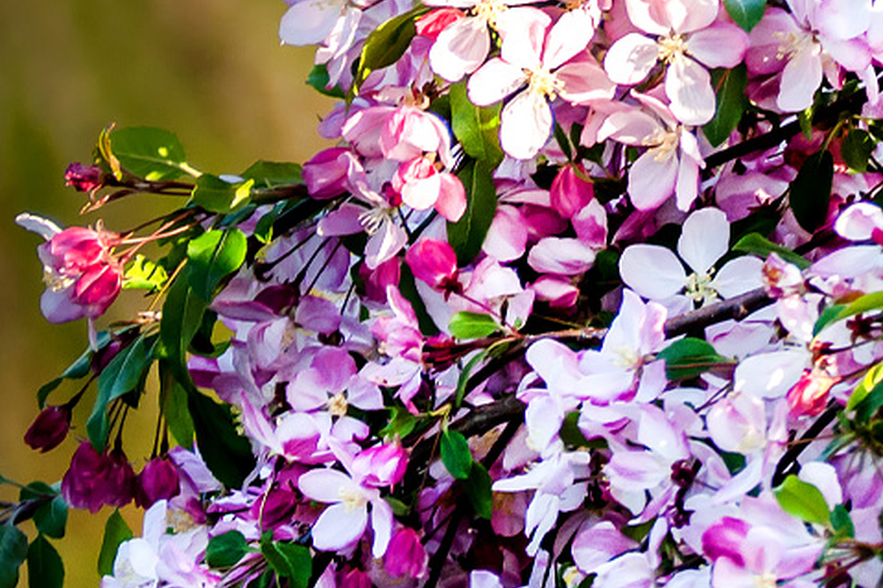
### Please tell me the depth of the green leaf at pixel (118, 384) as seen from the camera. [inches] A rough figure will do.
25in

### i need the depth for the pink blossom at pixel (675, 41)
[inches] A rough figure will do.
24in

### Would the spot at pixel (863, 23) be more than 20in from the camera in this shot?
yes

